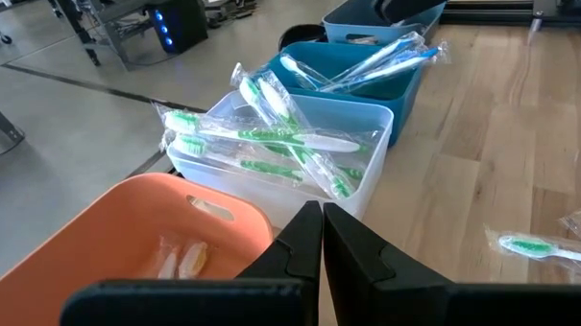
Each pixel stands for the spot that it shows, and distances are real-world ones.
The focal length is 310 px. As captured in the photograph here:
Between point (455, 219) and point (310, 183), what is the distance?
0.129 meters

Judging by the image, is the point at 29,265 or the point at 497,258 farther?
the point at 497,258

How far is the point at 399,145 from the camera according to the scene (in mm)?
347

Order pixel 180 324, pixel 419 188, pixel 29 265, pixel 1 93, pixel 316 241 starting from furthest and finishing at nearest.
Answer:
pixel 1 93 > pixel 419 188 > pixel 29 265 > pixel 316 241 > pixel 180 324

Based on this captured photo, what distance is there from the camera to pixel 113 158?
2084 millimetres

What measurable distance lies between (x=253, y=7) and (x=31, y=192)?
3.694 m

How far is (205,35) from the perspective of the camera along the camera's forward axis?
3.680 meters

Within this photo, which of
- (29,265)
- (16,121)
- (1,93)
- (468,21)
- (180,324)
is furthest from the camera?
(1,93)

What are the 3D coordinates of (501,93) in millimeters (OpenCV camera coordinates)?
(268, -88, 391)

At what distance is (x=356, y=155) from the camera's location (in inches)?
12.32

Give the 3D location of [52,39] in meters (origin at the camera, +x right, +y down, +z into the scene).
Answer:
(-3.198, -1.656, 4.163)

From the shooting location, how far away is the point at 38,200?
1.866 meters

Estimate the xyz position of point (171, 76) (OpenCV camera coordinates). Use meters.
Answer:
(-1.156, -0.842, 3.021)

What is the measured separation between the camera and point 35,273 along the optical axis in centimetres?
20.0

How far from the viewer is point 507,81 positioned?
40.9 cm

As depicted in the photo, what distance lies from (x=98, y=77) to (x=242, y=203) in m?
3.785

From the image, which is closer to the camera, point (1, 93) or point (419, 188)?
point (419, 188)

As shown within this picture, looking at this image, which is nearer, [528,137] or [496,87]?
[528,137]

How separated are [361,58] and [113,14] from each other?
3.565 metres

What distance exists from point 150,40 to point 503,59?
13.742 feet

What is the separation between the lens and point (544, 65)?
16.73 inches

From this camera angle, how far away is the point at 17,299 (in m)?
0.193

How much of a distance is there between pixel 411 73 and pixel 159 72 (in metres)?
3.225
